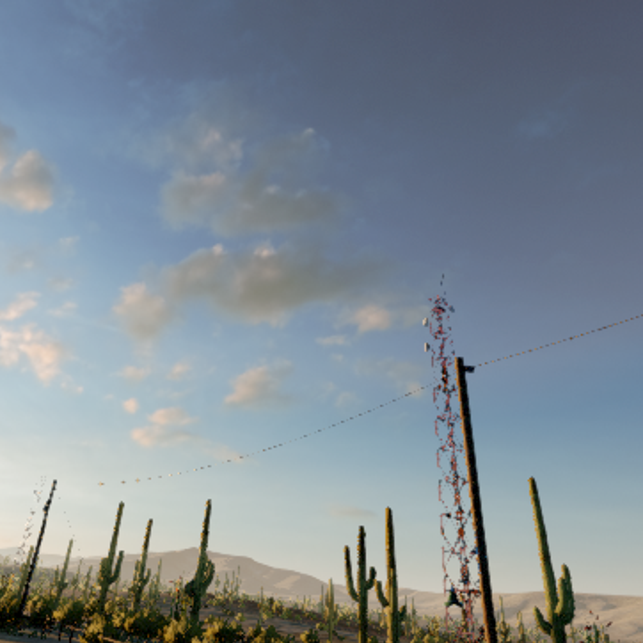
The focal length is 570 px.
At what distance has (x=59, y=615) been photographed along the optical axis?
45750 millimetres

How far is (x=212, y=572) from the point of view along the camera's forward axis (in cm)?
4536

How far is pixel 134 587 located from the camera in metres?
58.0

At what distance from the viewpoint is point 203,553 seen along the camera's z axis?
45.9m

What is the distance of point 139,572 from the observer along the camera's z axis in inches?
2326

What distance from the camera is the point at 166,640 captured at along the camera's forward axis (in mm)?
37614

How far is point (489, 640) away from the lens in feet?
39.3
